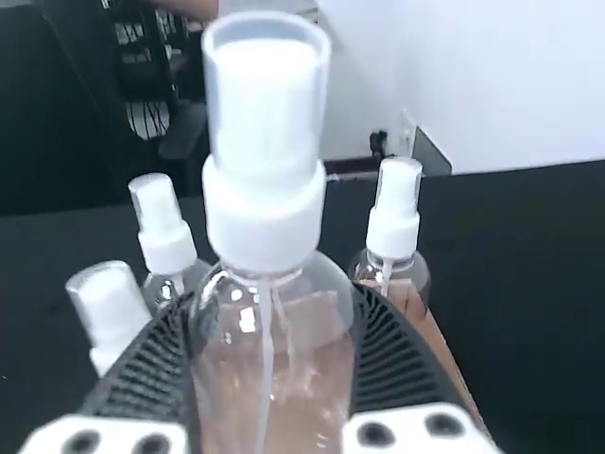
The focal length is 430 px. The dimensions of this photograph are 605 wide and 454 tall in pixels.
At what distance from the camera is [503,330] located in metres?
0.277

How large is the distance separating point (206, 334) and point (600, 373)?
0.252m

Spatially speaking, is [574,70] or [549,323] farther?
[574,70]

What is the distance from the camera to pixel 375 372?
0.091m

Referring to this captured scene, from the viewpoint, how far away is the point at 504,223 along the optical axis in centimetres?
35.5

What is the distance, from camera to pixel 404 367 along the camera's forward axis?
0.298ft

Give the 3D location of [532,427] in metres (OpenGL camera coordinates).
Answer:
(0.126, -0.110, -0.230)

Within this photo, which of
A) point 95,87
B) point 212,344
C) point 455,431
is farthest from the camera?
point 95,87

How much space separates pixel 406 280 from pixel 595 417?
5.21 inches

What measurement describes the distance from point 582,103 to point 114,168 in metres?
0.733

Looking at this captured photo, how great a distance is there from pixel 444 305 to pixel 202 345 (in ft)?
0.754

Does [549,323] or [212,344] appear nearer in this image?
[212,344]

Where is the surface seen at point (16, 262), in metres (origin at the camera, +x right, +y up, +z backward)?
(-0.242, -0.036, -0.371)

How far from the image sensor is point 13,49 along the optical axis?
53.6 cm

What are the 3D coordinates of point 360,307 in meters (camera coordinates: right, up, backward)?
(0.016, -0.023, -0.112)

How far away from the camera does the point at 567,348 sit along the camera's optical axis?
0.263 m

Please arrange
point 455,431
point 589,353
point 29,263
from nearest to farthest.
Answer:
point 455,431, point 589,353, point 29,263

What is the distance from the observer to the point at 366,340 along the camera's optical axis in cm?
10.0

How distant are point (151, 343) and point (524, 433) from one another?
0.217 metres

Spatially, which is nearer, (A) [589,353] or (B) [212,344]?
(B) [212,344]

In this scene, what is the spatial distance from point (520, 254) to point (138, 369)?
311 millimetres

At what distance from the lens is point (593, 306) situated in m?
0.285

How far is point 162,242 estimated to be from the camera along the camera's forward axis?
0.612ft
